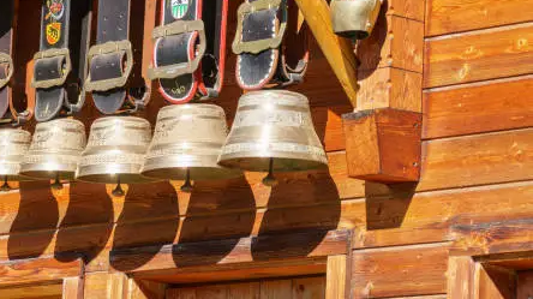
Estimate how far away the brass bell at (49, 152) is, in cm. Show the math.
Edge pixels: (77, 119), (52, 187)
Real size: about 31.6 cm
Size in pixels = sqrt((77 - 52)^2 + (187 - 119)^2) = 72 px
Focal length: about 2390 px
Depth = focal length * real size / size in pixels = 2390 * 31.6 / 72 = 1048.9 cm
